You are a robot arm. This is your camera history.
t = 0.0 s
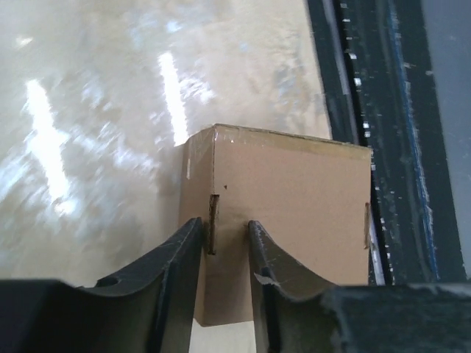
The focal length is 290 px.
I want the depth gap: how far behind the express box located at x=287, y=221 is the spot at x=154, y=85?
Around 3.3 cm

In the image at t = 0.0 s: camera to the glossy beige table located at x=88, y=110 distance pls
Around 17.5 cm

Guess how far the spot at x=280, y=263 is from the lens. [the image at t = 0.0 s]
Around 8.9 cm

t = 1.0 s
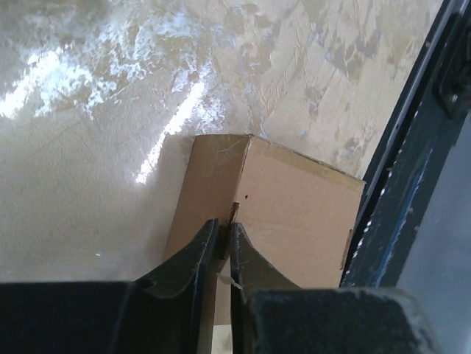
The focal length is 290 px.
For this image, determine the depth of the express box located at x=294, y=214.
Around 16.9 cm

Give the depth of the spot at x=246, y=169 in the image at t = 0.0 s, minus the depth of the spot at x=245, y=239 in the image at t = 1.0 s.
3.5 cm

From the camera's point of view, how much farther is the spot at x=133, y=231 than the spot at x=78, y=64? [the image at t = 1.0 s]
Around 2.8 cm

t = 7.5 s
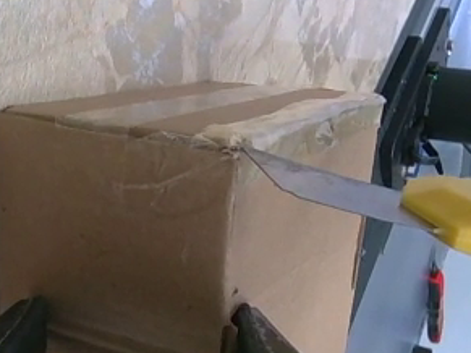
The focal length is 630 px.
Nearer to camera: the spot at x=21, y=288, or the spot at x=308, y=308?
The spot at x=21, y=288

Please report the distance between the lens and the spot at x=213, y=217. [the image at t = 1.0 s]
Around 15.7 cm

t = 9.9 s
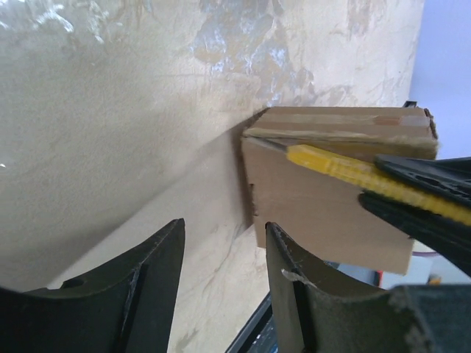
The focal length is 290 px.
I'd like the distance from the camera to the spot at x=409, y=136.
Around 15.1 cm

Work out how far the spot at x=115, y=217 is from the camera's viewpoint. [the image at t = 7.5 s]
Around 12.8 cm

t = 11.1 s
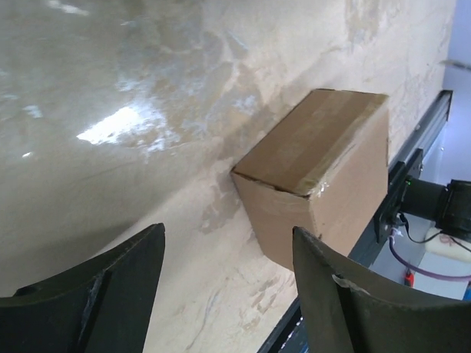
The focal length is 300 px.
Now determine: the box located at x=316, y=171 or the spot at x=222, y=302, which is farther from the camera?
The spot at x=222, y=302

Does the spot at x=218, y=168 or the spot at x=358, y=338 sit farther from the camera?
The spot at x=218, y=168

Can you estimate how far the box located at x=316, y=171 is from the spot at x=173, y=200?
Around 8.6 cm

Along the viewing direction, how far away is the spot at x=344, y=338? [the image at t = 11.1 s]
Around 7.3 cm

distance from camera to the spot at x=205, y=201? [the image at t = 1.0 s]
Around 16.6 cm

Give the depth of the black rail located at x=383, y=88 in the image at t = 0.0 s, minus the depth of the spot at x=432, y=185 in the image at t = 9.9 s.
16.0 cm

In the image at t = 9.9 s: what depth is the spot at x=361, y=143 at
Around 15.7 cm

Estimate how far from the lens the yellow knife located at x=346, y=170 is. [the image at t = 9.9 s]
Around 14.0 cm

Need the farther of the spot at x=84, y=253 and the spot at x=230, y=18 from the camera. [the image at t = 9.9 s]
The spot at x=230, y=18

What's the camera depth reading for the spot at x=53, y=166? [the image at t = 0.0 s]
Around 16.6 cm

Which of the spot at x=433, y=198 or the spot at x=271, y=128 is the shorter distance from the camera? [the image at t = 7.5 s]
The spot at x=433, y=198

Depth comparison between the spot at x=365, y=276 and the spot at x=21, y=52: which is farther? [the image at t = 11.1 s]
The spot at x=21, y=52

